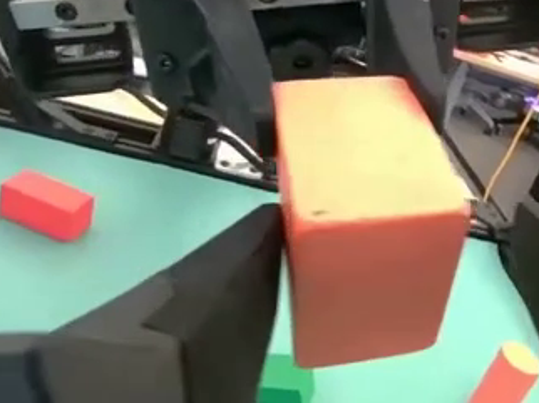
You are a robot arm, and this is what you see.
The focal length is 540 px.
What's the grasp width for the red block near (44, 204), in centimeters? Around 3.7 centimeters across.
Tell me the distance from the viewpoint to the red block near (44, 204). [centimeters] Close to 39.0 centimeters.
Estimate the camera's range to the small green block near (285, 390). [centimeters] Roughly 32.1 centimeters.
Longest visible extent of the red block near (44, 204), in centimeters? Maybe 6.7 centimeters.
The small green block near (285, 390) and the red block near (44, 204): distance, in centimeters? 22.0 centimeters
